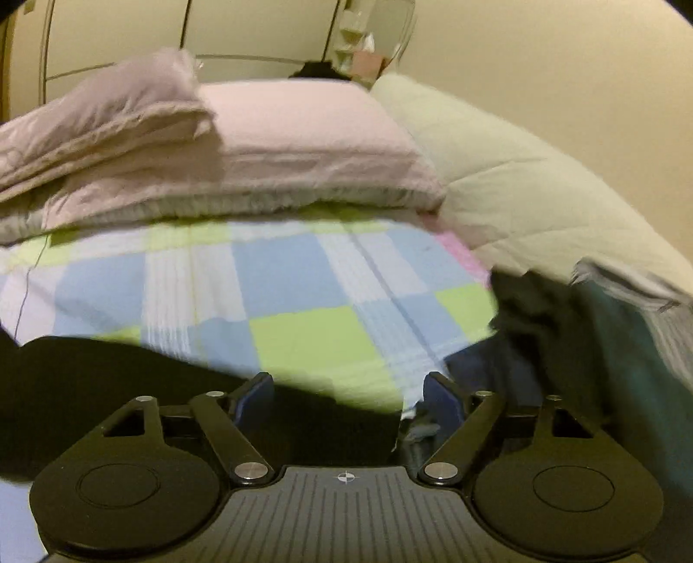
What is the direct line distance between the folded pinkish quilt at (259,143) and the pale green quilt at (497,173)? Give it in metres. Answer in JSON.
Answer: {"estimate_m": 0.431}
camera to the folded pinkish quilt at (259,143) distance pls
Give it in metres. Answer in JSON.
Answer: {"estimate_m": 0.480}
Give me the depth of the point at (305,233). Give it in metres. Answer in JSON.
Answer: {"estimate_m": 0.531}
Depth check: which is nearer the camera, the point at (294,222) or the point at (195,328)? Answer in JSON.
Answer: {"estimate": "point at (195,328)"}
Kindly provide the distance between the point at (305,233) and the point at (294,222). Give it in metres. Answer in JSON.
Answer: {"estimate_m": 0.036}
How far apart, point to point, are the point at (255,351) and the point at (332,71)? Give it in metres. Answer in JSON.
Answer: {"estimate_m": 1.410}
